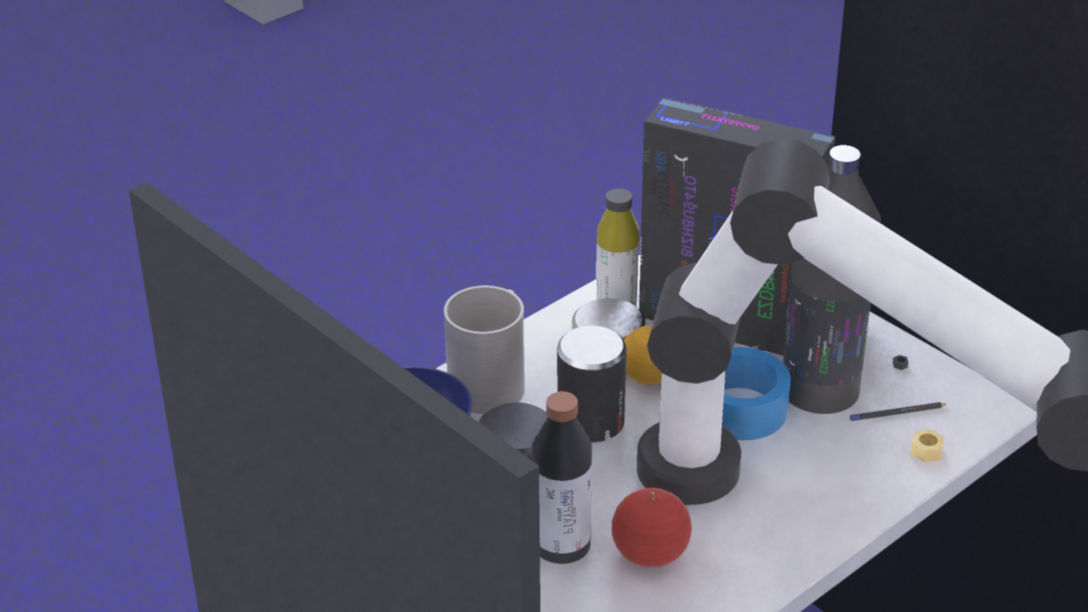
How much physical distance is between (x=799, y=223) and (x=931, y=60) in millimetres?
692

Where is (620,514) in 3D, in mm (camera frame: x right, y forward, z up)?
(76, 1856, -206)

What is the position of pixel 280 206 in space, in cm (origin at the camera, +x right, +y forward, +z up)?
(-55.1, 391.8, 20.9)

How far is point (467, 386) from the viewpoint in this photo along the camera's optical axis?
6.749 ft

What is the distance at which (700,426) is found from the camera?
6.290 ft

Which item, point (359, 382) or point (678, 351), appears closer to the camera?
point (359, 382)

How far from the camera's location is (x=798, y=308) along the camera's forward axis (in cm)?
200.8

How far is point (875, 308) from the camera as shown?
8.515 feet

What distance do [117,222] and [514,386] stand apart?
6.594 feet

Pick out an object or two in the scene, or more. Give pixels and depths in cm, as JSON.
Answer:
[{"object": "can", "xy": [594, 378], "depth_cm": 197.5}]

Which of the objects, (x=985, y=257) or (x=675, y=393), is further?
(x=985, y=257)

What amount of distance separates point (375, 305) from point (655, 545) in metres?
1.868

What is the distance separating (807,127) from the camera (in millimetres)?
4157

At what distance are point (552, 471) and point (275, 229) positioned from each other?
2132 millimetres

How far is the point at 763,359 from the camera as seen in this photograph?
6.801 feet

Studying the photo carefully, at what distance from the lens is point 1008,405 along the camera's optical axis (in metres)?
2.082

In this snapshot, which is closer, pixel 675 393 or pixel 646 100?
pixel 675 393

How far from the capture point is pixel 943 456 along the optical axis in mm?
2014
